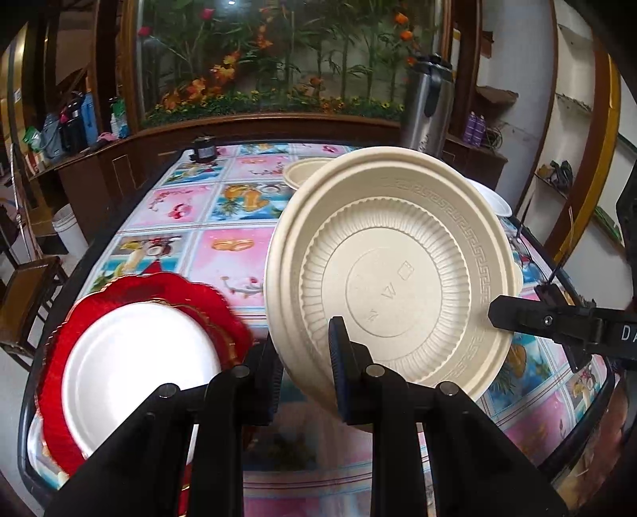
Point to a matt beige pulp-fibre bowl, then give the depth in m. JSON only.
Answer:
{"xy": [398, 275], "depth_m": 0.149}

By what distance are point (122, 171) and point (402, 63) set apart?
1761 mm

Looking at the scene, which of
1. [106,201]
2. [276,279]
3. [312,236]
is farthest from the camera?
[106,201]

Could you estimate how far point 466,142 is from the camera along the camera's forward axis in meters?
1.17

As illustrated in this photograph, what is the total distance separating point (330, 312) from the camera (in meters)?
0.14

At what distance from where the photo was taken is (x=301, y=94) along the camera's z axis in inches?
43.74

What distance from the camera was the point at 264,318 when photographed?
0.718ft

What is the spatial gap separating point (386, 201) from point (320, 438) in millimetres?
168

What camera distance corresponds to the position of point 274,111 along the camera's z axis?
114.7 centimetres

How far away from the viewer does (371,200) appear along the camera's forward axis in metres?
0.14

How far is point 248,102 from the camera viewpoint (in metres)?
1.10

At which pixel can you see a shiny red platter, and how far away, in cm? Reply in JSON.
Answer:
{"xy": [159, 284], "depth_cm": 18.7}

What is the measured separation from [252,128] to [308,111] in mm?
320

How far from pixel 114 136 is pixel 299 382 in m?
1.60

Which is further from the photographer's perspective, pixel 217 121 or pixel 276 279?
pixel 217 121

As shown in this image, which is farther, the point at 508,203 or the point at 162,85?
the point at 508,203

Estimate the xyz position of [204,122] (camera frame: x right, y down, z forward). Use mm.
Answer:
(-531, -719, 1052)

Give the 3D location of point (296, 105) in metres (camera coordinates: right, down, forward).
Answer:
(-0.053, -0.847, 1.145)

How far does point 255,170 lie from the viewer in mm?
475

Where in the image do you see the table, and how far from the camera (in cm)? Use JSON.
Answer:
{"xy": [239, 255], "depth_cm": 28.2}
